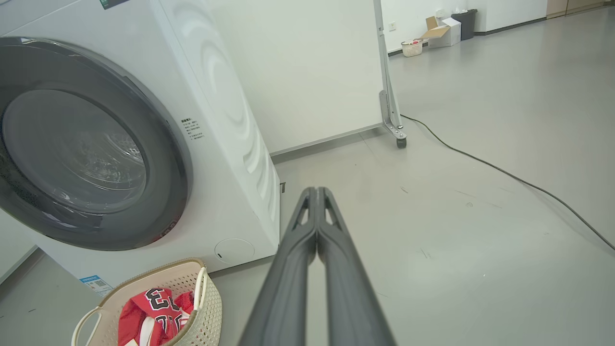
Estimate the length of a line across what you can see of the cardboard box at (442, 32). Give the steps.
Physical size ≈ 40.0 cm
Edges: (426, 32), (460, 33)
Size in the image = √((460 - 426)² + (33 - 32)²) = 34 px
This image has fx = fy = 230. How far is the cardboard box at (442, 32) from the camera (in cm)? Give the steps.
Depth = focal length × physical size / size in the image = 230 × 40.0 / 34 = 270.6 cm
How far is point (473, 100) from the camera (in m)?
1.276
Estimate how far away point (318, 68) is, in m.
1.028
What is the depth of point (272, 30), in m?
0.929
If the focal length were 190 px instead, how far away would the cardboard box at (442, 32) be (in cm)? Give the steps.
Depth = focal length × physical size / size in the image = 190 × 40.0 / 34 = 223.5 cm
